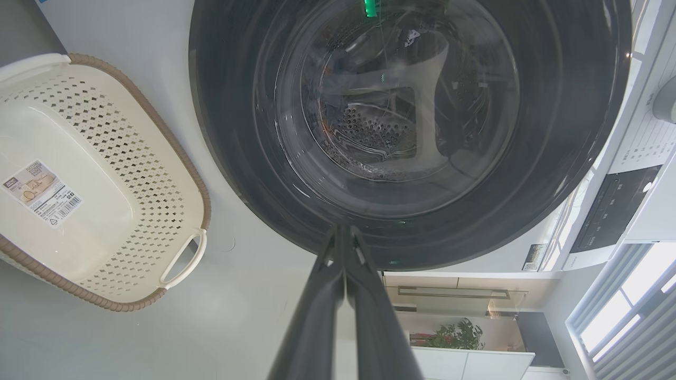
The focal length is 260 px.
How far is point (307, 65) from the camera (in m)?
0.330
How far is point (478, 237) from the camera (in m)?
0.369
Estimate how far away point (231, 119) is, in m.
0.329
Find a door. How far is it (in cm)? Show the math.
Position in the image: (554, 131)
Edges: (204, 135), (608, 135)
Span in pixels = 608 - 204 = 404 px
Actual span ≈ 46.3 cm
Distance = focal length * actual span / span in pixels = 260 * 46.3 / 404 = 29.8 cm
